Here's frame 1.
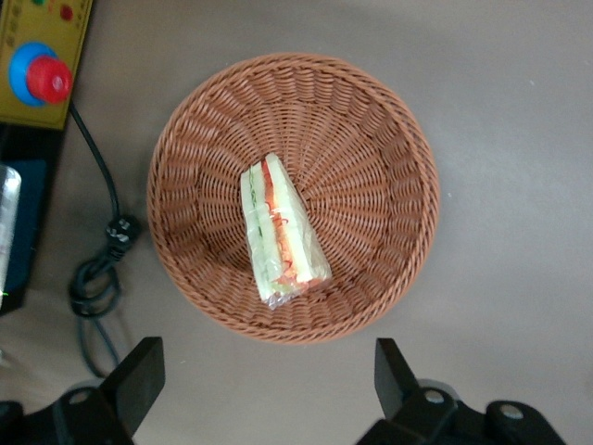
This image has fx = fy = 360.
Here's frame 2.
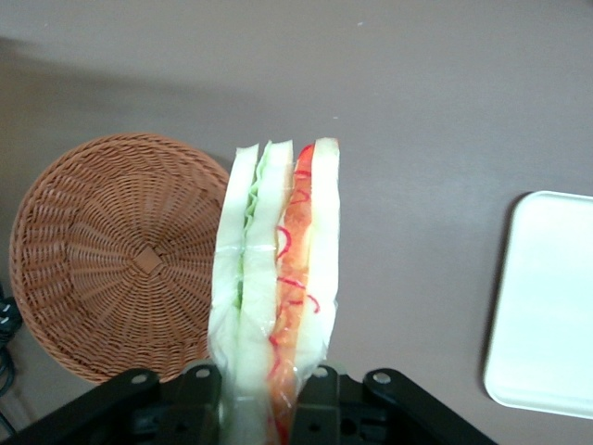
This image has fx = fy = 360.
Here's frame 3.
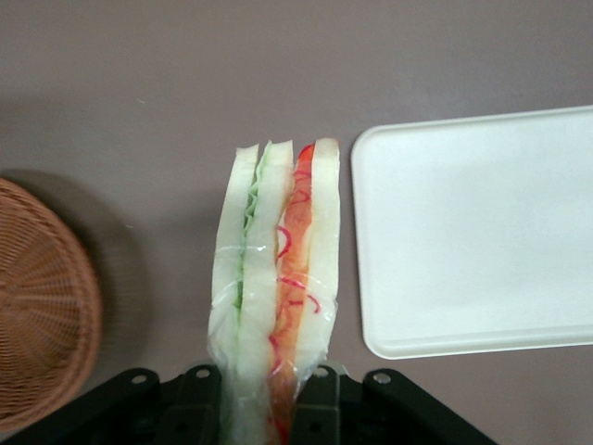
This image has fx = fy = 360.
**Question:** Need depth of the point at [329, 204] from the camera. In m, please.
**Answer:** 0.16 meters

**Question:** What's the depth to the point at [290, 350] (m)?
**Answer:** 0.12 meters

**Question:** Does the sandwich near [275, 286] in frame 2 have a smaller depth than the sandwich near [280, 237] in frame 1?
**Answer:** yep

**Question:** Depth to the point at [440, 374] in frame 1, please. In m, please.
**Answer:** 0.44 meters

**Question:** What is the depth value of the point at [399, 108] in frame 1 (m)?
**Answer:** 0.33 meters

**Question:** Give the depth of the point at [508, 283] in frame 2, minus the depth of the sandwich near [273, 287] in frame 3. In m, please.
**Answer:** 0.30 meters

